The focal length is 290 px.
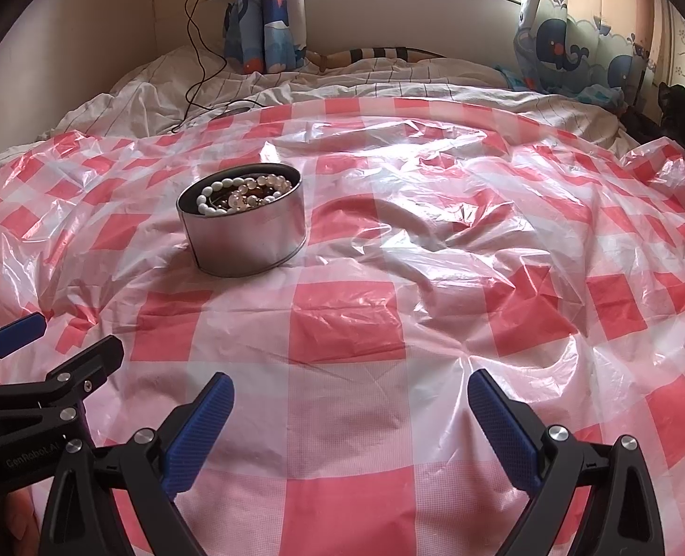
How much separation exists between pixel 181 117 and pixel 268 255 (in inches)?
26.15

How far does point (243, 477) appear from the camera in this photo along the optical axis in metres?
0.10

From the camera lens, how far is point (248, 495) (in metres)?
0.10

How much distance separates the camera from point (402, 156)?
0.32 meters

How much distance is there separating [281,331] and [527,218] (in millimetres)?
201

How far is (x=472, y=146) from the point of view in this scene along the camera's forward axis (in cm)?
34.8

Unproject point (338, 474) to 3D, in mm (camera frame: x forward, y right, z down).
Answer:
(102, -2, 83)

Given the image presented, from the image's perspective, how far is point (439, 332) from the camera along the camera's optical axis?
150mm

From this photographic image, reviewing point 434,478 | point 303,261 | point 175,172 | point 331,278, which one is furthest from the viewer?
point 175,172

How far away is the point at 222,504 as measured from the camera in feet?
0.30

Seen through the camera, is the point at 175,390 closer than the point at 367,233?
Yes

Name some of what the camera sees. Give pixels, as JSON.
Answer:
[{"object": "beaded bracelets", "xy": [242, 192]}]

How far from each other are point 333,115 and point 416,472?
46.1 centimetres

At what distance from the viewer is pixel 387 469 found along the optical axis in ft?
0.33

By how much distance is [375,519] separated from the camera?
8.1cm

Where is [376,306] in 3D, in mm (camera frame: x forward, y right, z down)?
(156, 18, 16)

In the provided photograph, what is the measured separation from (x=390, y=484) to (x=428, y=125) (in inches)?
17.05

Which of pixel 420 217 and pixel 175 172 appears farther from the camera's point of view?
pixel 175 172
